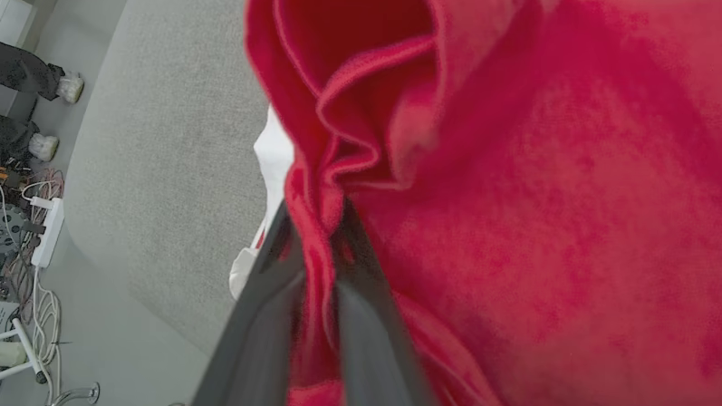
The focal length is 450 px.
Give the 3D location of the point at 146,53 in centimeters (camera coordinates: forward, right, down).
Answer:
(40.9, -21.3, -14.9)

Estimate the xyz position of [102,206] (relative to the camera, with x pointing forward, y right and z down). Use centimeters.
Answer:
(41.2, -25.4, 0.5)

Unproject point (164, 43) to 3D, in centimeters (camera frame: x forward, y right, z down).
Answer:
(38.4, -18.2, -14.8)

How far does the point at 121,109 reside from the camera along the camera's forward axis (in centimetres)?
41.7

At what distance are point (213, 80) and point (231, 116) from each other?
0.044m

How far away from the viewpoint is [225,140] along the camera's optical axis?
0.956ft

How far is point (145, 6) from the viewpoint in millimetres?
448

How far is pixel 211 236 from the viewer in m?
0.290

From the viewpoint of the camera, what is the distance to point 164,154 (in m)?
0.344

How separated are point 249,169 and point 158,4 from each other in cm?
27.1

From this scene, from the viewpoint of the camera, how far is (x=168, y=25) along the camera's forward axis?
0.388 m

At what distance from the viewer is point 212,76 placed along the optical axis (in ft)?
1.035

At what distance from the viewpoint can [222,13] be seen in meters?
0.327

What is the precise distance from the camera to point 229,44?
308 mm
